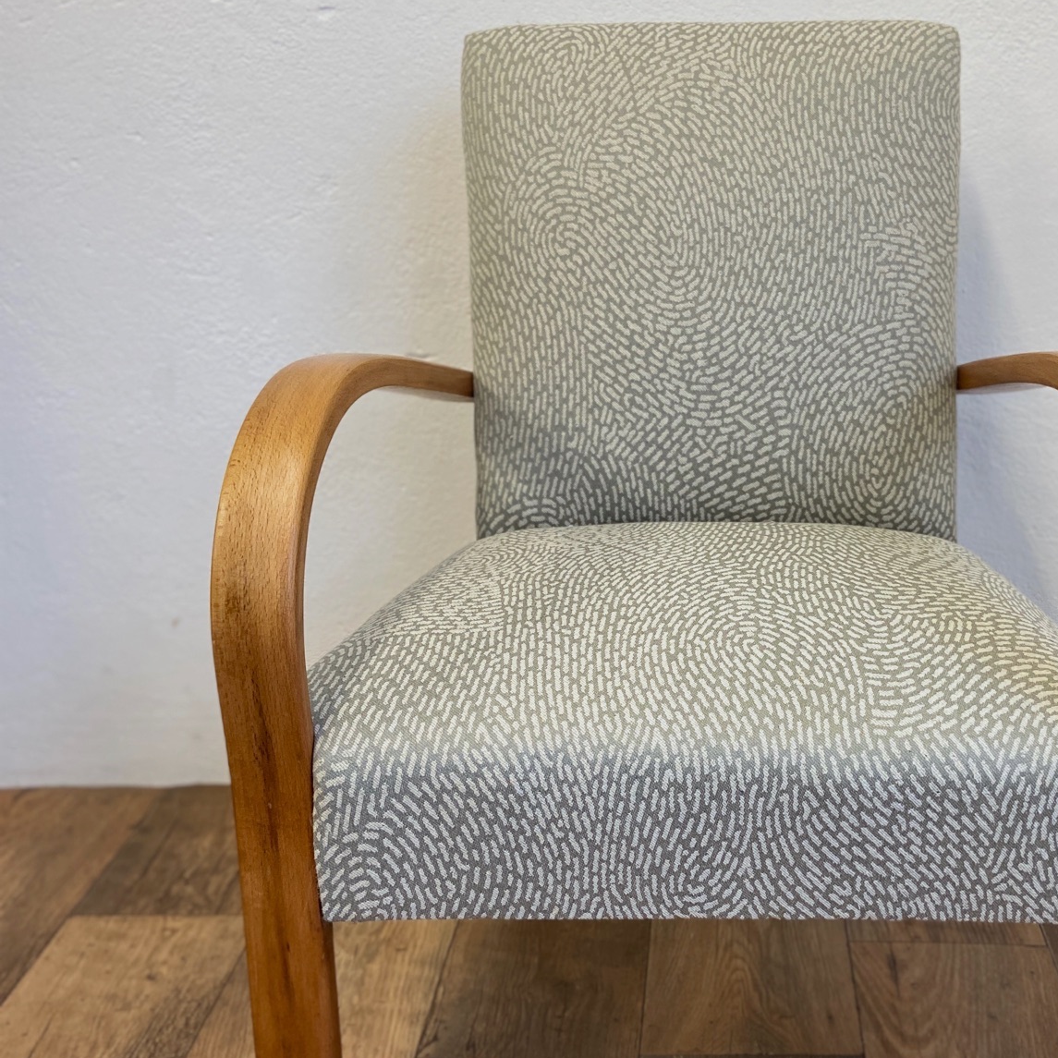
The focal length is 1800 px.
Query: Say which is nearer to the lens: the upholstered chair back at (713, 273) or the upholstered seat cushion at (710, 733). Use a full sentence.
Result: Between the upholstered chair back at (713, 273) and the upholstered seat cushion at (710, 733), the lens is nearest to the upholstered seat cushion.
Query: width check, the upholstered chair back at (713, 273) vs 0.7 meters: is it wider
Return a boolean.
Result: false
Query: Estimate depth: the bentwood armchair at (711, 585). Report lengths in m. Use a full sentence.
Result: As far as I can tell, the bentwood armchair at (711, 585) is 1.32 meters from the camera.
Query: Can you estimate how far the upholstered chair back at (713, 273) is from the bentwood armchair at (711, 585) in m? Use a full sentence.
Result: The straight-line distance between the bentwood armchair at (711, 585) and the upholstered chair back at (713, 273) is 0.36 meters.
